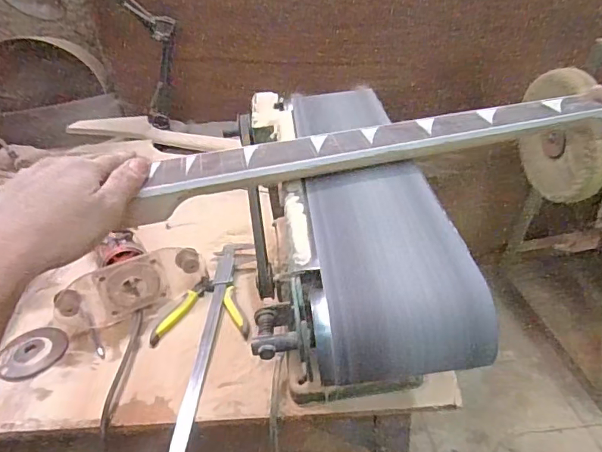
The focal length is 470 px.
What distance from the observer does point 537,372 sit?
1.438 m

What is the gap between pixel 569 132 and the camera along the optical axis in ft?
2.982

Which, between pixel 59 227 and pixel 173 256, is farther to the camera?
pixel 173 256

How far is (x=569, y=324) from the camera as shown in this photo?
1411 mm

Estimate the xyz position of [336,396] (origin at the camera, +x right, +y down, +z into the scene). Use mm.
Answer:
(41, 195, 534)

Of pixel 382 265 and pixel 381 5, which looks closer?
pixel 382 265

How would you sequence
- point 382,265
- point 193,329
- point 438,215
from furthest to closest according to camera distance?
1. point 193,329
2. point 438,215
3. point 382,265

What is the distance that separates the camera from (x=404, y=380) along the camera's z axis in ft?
1.741

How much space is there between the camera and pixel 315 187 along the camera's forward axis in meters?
0.403

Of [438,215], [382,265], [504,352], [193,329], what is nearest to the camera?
[382,265]

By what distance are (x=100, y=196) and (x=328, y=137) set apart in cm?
19.8

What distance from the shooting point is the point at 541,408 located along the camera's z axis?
132.0 centimetres

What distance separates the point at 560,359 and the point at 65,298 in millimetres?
1391

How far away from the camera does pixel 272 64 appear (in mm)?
1197

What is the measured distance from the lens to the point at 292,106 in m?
0.567

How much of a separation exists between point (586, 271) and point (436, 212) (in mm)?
1299

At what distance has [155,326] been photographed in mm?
656

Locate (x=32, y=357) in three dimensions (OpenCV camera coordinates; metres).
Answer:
(-0.357, 0.175, 0.637)

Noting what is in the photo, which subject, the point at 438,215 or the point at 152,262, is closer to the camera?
the point at 438,215

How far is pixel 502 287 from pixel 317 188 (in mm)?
1375

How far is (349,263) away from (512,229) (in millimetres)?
1409

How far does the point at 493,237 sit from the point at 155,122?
3.748ft

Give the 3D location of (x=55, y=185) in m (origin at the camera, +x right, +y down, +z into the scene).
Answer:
(-0.172, -0.028, 0.338)
